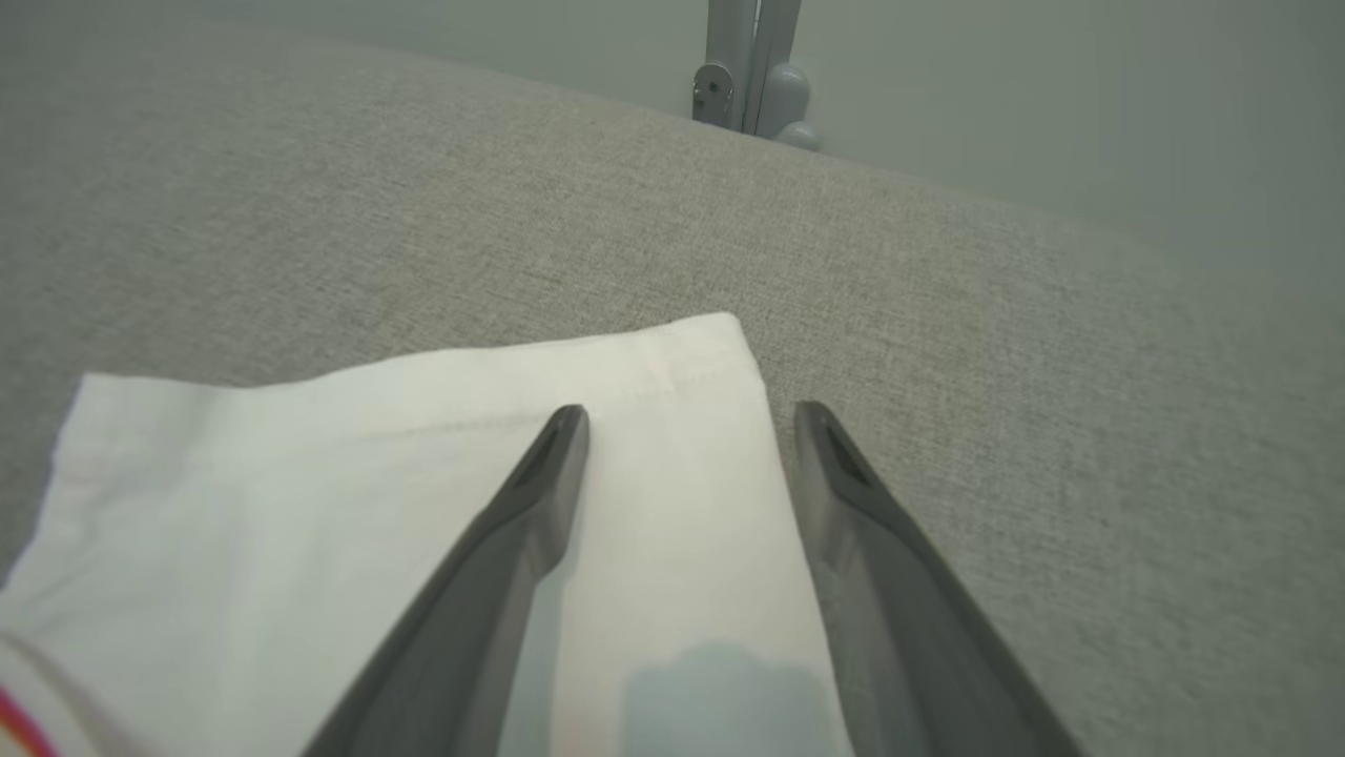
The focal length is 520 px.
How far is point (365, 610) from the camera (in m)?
0.087
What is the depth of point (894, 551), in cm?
7.3
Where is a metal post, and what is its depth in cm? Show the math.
Location: (762, 62)
Endpoints: (695, 75), (804, 75)
Apparent size = 804 − 695 = 109 px
True size ≈ 9.3 cm
Depth = focal length × true size ÷ apparent size = 520 × 9.3 ÷ 109 = 44.4 cm
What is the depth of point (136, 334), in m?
0.114
